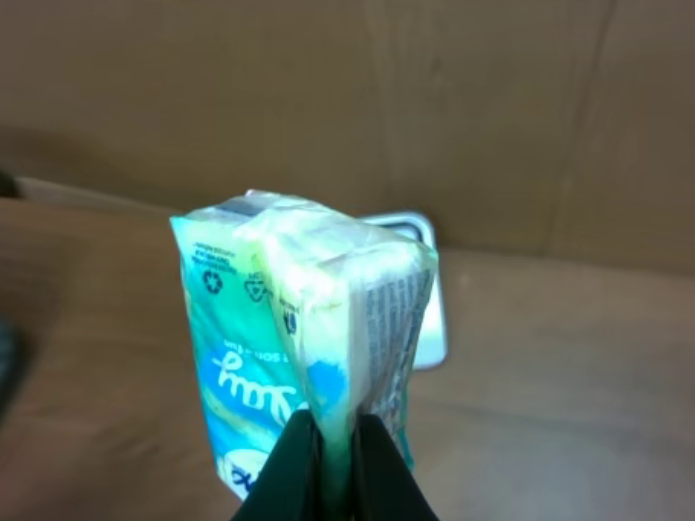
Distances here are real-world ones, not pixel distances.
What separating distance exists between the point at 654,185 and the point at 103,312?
0.572 m

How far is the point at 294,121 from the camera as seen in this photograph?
434 mm

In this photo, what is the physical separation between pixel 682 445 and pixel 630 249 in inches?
6.55

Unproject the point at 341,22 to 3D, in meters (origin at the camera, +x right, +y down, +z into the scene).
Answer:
(-0.004, -0.158, 0.326)

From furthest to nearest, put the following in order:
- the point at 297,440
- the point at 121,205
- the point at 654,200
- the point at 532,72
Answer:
the point at 121,205, the point at 654,200, the point at 532,72, the point at 297,440

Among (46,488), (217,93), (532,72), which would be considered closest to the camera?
(532,72)

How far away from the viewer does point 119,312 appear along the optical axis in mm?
575

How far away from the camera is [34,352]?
22.54 inches

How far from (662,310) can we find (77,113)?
0.617 meters

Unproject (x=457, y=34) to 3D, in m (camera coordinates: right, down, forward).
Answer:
(0.069, -0.142, 0.310)

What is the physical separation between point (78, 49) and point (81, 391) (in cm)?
34.6

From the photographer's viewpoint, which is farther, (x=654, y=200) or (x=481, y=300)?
(x=481, y=300)

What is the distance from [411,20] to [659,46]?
0.474ft

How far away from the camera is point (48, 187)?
0.719m

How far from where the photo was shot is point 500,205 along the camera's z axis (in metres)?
0.447

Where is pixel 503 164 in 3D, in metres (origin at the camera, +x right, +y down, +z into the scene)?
(0.126, -0.078, 0.400)

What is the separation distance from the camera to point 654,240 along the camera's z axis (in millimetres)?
425

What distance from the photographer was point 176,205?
646 millimetres

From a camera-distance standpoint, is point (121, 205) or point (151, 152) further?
point (121, 205)

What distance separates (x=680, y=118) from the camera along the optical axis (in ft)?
1.035

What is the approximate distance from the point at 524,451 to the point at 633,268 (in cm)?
20.2

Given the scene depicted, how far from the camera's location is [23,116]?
569mm

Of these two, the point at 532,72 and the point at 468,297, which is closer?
the point at 532,72
